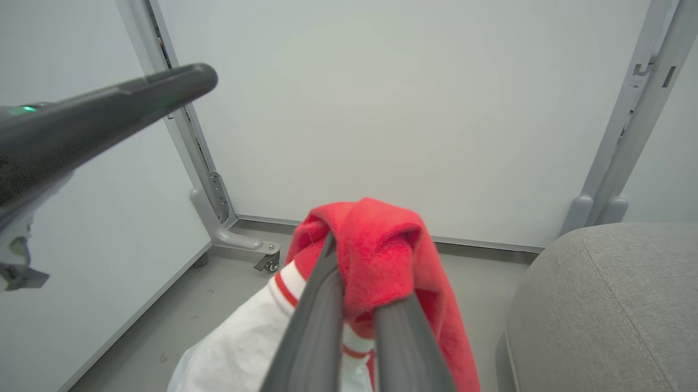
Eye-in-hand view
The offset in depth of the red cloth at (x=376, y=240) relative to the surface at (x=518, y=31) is -37.8 cm.
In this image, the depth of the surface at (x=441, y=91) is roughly 53.8 cm.
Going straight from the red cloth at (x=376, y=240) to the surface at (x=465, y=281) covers 70.8 cm.
